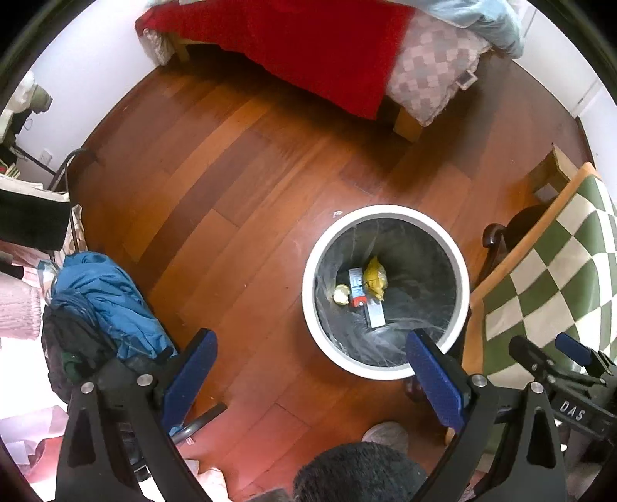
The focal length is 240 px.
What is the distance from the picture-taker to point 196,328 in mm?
585

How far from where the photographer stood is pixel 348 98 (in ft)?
1.871

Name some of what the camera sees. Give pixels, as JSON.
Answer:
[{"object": "bed", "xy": [309, 50]}]

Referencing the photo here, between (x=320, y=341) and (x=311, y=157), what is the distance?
56.4cm

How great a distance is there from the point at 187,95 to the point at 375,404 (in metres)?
1.396

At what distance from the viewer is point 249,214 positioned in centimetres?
64.6

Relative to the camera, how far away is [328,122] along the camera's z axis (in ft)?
2.301

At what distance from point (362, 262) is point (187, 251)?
49.2 cm

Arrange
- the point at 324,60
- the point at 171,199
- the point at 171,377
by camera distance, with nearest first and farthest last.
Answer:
the point at 171,377 < the point at 324,60 < the point at 171,199

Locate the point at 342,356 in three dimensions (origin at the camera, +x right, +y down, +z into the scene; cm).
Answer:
(4.2, 12.8, 30.1)

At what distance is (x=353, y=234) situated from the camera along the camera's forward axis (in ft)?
1.203

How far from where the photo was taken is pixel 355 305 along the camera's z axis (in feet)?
1.720

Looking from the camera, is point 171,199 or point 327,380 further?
point 171,199

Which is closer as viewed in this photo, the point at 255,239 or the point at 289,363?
the point at 289,363

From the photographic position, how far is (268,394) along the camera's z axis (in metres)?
0.544

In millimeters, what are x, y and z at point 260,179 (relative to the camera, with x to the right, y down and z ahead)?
(-152, -248, 667)

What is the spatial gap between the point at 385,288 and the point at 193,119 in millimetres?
938

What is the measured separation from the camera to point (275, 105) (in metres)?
0.730
